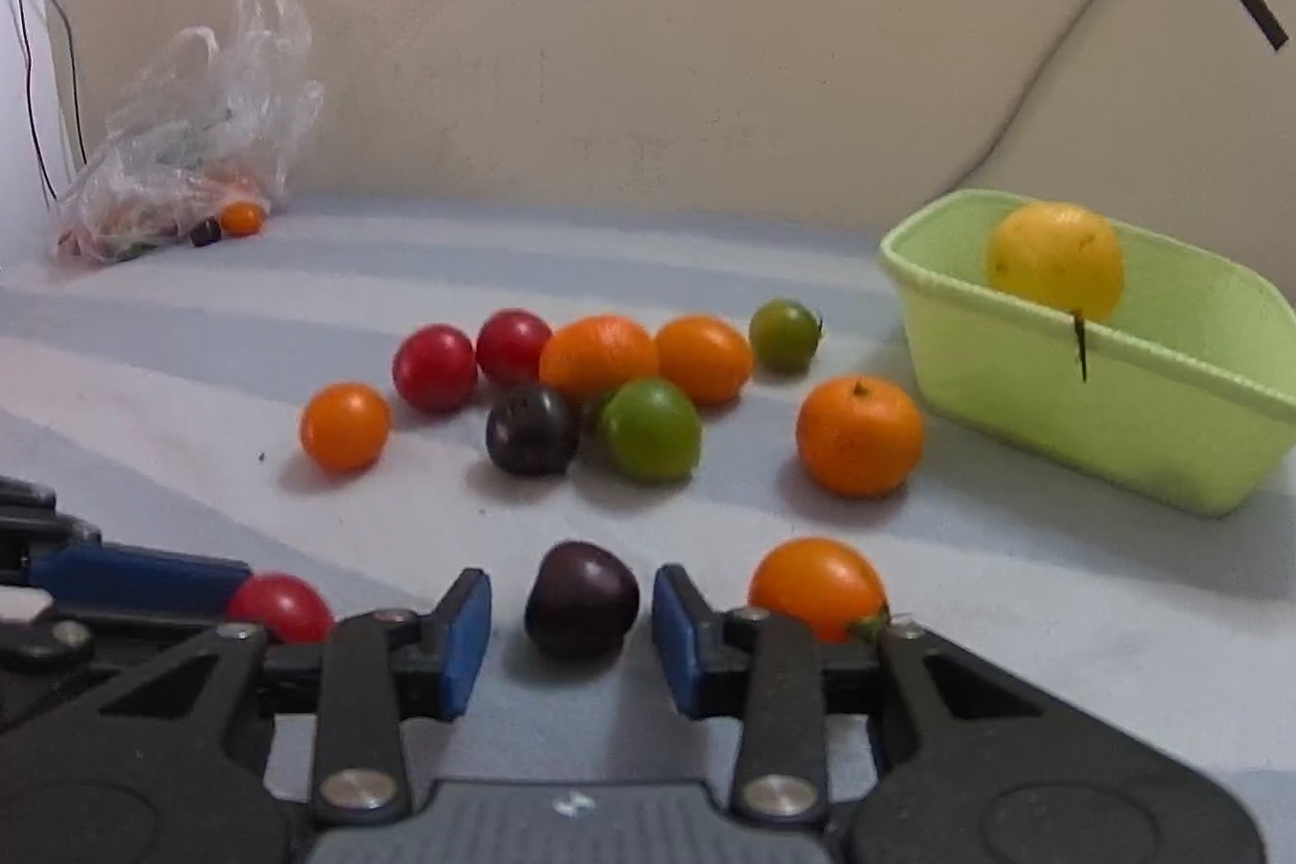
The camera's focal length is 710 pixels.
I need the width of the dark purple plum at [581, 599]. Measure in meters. 0.024 m
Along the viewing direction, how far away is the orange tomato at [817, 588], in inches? 5.5 in
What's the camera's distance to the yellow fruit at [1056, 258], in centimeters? 24.2 cm
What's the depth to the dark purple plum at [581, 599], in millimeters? 151 mm
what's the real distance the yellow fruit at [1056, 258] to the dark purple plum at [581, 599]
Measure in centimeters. 24.5 cm
